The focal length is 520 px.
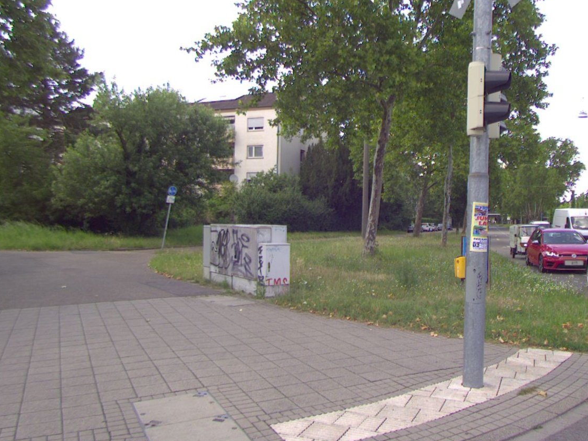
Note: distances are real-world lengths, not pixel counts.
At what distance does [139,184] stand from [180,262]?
14.1m

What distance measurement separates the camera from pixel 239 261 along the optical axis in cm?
1162

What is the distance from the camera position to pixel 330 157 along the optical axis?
5334cm

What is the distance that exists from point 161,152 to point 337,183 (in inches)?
984

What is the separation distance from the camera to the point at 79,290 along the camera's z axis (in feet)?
38.2

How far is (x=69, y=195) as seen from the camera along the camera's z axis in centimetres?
2970

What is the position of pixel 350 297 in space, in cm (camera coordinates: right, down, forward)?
(99, 129, 905)

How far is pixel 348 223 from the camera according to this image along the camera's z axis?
57374 mm

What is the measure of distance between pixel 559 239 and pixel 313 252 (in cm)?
950

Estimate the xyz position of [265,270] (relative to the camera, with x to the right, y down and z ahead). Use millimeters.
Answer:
(-568, 978, 10757)

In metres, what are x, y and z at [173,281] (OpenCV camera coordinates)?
(-2.94, 1.45, 13.15)

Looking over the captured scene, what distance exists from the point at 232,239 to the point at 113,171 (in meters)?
18.9

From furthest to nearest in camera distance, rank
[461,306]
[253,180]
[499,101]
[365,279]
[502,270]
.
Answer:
[253,180], [502,270], [365,279], [461,306], [499,101]

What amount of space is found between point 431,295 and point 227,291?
14.3ft

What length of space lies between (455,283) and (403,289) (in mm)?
1747

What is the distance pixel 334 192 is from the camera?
51130mm

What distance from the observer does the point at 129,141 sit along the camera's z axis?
2873 cm

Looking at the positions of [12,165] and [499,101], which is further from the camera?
[12,165]

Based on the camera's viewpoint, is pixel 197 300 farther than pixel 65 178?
No

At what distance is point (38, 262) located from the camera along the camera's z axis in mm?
17513

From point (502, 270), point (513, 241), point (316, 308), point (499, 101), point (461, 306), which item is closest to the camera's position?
point (499, 101)

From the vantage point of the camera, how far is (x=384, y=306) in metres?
8.29

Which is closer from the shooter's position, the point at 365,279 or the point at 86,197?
the point at 365,279
